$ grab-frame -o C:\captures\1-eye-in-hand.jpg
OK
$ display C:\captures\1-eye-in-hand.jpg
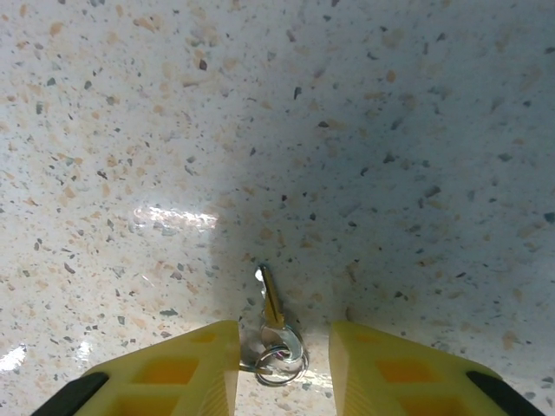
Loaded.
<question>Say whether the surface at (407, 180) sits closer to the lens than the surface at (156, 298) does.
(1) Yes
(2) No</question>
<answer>(1)</answer>
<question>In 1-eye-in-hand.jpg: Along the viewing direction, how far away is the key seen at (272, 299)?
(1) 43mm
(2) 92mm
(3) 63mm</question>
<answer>(2)</answer>
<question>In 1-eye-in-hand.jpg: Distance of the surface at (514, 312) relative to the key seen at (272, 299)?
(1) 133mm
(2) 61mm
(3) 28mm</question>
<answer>(2)</answer>
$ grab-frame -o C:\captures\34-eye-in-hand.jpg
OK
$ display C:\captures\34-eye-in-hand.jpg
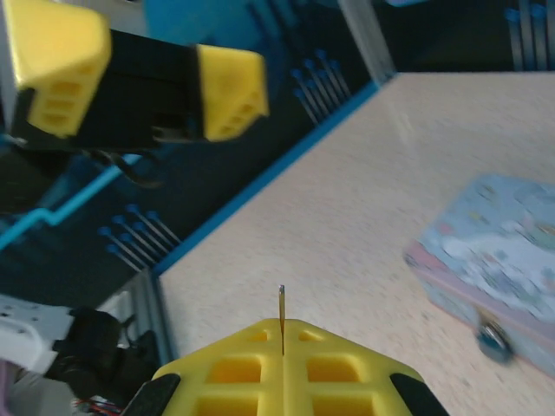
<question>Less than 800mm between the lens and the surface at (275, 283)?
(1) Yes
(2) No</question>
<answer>(1)</answer>
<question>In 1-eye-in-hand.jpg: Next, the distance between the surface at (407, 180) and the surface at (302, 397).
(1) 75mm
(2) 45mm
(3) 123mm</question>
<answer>(1)</answer>
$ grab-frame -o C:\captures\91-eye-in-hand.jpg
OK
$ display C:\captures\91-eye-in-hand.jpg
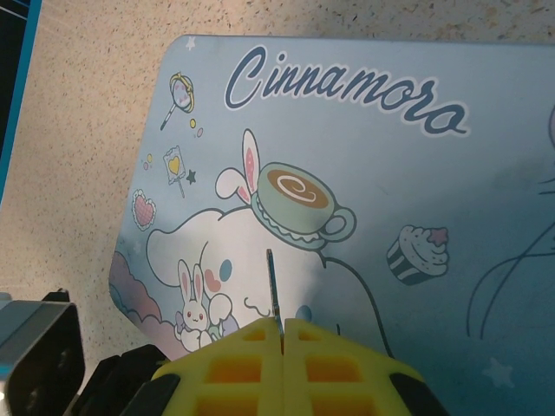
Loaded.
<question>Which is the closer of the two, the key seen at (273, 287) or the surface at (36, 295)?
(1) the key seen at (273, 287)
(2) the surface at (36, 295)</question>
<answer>(1)</answer>
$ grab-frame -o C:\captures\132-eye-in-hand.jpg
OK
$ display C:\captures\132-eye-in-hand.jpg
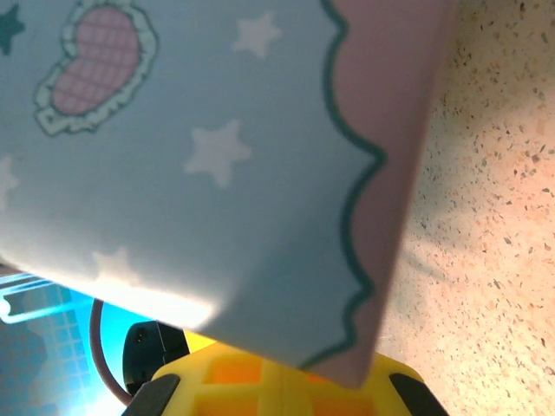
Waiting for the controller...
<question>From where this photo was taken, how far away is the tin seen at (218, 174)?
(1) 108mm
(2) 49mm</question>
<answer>(2)</answer>
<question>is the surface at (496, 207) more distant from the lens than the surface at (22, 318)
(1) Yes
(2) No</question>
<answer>(2)</answer>
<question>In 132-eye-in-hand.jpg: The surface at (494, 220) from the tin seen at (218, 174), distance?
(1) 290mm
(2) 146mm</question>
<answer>(2)</answer>
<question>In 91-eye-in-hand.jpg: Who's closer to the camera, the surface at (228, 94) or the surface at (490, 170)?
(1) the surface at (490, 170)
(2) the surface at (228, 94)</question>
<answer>(1)</answer>
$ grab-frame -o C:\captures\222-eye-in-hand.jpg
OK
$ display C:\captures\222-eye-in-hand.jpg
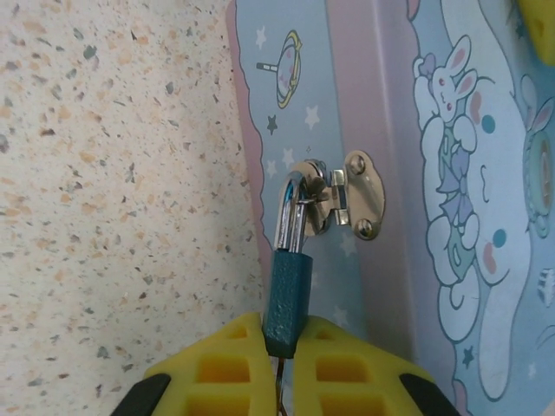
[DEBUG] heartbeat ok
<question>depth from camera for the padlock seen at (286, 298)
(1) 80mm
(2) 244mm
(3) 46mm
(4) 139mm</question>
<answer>(1)</answer>
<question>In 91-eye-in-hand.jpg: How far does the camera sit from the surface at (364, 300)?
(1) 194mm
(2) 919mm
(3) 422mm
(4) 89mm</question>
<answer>(4)</answer>
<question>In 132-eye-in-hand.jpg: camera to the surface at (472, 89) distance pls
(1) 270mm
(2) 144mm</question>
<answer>(2)</answer>
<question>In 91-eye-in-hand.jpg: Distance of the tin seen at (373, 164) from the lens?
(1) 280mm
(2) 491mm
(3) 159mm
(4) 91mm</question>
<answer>(4)</answer>
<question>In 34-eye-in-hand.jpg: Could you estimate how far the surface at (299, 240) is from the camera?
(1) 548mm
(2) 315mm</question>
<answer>(1)</answer>
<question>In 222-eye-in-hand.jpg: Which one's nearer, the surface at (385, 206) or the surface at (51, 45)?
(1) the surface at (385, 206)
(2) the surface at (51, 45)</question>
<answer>(1)</answer>
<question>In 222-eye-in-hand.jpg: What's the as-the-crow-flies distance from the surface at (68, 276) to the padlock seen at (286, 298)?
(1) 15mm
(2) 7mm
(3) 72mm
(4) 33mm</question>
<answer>(3)</answer>
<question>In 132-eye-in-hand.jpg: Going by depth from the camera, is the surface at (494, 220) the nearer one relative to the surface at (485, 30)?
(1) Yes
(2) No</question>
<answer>(2)</answer>
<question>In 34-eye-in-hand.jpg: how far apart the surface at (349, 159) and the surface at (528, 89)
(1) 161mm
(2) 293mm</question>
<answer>(2)</answer>
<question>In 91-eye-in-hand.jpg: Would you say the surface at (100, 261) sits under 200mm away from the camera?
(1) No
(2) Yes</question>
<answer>(1)</answer>
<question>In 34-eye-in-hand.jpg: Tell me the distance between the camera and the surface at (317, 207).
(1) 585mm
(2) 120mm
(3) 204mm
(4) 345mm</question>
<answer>(1)</answer>
